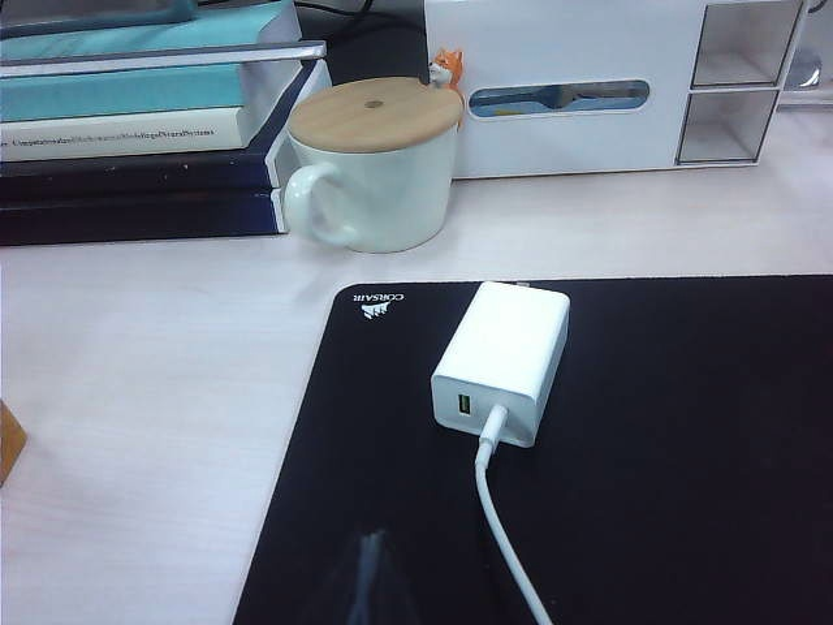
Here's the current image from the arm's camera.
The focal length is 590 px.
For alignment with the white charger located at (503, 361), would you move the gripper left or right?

Right, I think.

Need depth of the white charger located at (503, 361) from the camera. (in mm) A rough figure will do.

Around 240 mm.

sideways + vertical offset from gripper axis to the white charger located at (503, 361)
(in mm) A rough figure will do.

It's 38 mm to the right and 61 mm down.

